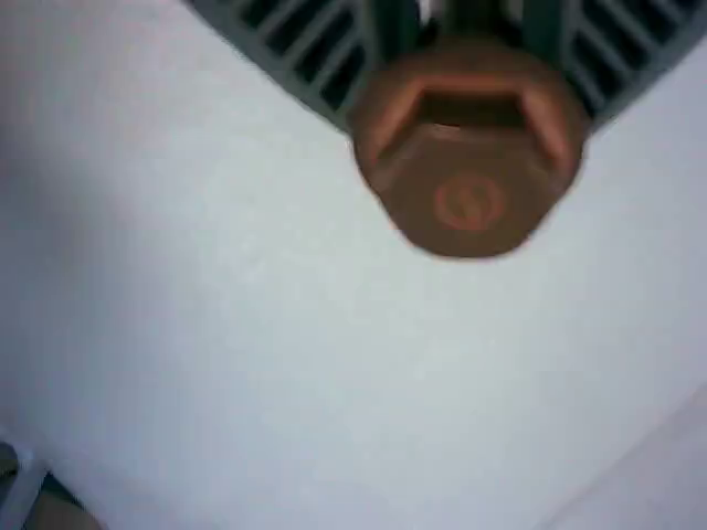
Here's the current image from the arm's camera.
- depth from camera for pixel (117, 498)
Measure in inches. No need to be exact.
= 12
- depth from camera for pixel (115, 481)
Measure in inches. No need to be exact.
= 12
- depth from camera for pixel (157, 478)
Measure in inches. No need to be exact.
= 12
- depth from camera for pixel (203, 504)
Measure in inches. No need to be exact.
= 12
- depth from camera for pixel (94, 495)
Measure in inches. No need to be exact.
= 12
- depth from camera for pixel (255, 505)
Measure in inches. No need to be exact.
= 12
